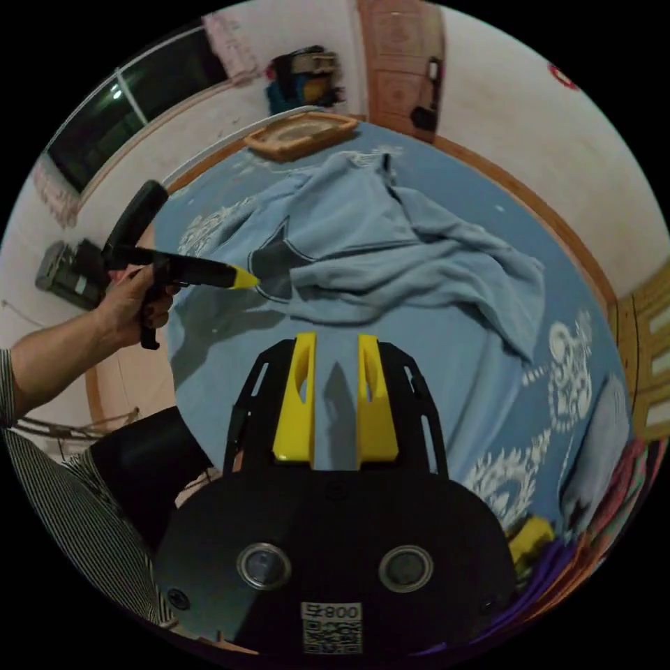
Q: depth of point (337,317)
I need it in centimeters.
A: Roughly 27 centimeters.
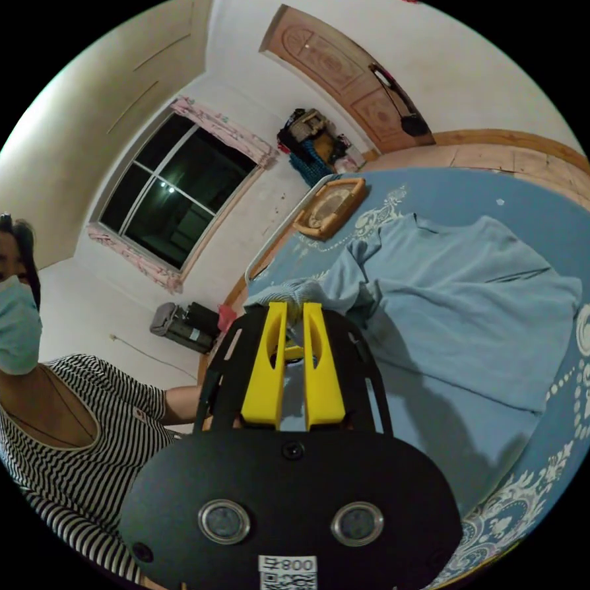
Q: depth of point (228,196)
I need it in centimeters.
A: Roughly 266 centimeters.
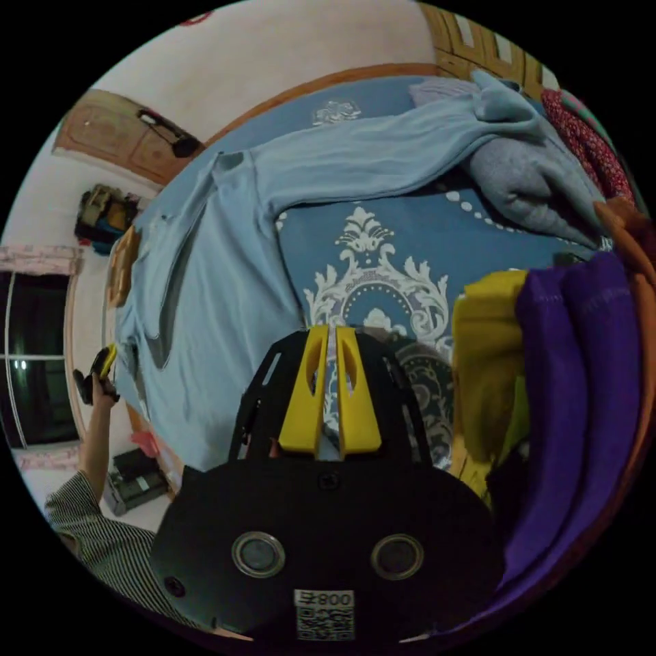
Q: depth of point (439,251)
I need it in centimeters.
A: Roughly 17 centimeters.
